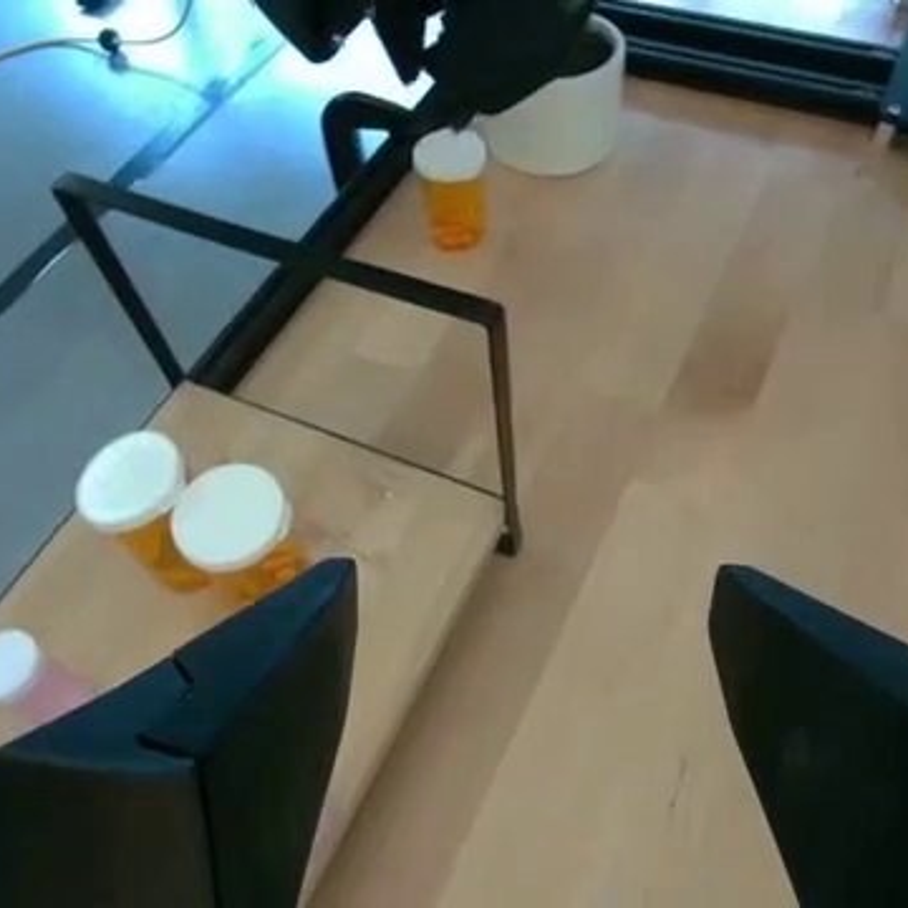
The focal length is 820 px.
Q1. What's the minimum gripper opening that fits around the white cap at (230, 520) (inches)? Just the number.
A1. 1.7

